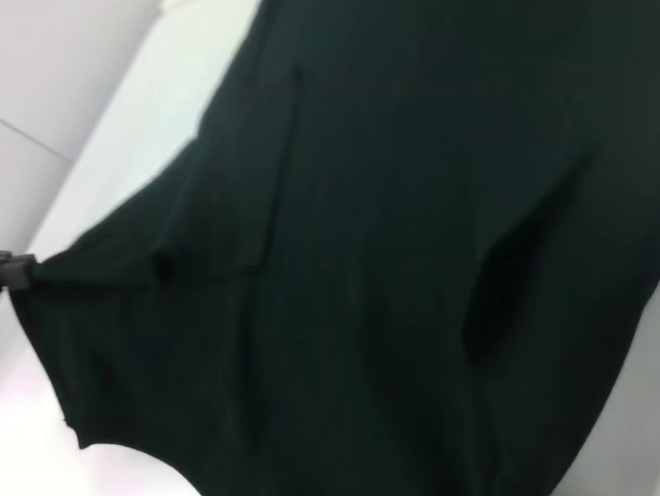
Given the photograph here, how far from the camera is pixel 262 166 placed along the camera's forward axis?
18.52 inches

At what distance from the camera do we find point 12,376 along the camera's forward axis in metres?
0.627

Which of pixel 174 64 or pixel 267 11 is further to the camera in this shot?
pixel 174 64

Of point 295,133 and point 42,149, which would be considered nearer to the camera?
point 295,133

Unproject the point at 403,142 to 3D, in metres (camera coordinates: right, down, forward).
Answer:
(0.042, -0.061, 0.380)

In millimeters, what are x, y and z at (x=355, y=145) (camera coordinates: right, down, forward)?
(16, -64, 411)

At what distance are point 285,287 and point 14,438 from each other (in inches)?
12.47

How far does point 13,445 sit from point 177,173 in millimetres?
263

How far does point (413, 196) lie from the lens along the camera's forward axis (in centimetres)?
35.3

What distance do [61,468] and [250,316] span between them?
7.74 inches

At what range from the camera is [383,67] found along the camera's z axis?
43.0 cm

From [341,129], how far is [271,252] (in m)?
0.093

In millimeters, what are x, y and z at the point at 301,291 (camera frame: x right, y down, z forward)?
(-17, 26, 383)

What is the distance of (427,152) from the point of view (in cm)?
36.2

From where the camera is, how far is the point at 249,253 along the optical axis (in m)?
0.435

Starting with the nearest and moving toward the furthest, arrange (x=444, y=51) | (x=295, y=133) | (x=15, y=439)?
(x=444, y=51), (x=295, y=133), (x=15, y=439)

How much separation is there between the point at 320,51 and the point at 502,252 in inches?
10.42

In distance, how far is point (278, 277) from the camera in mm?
406

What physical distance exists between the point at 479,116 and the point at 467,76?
32mm

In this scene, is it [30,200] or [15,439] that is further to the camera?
[30,200]

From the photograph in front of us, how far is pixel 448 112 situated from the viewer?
36.6 cm

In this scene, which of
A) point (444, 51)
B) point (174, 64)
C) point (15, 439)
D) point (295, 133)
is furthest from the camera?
point (174, 64)

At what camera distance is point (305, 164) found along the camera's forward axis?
440mm
